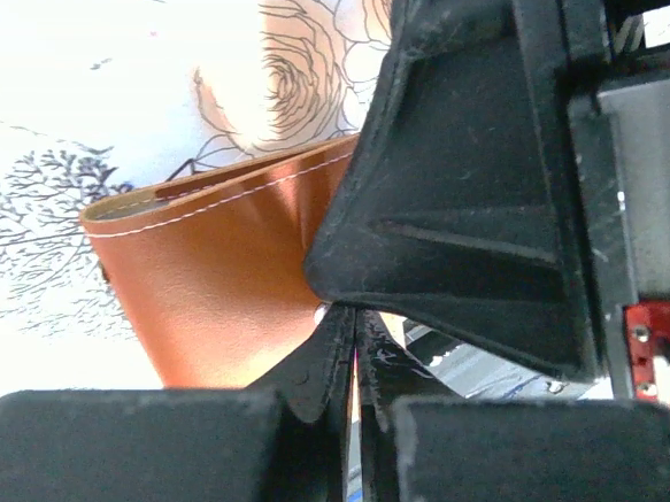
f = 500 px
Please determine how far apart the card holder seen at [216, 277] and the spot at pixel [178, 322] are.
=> Around 1.7 centimeters, point to point.
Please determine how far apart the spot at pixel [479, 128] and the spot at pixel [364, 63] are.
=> Around 5.9 centimeters, point to point.
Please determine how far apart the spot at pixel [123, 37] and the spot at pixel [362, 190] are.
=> Around 6.0 centimeters, point to point.
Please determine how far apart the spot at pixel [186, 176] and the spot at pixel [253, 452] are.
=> Around 10.4 centimeters, point to point.
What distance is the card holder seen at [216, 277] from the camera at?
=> About 12.7 centimeters.
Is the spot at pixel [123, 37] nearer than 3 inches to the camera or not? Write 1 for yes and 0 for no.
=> 0
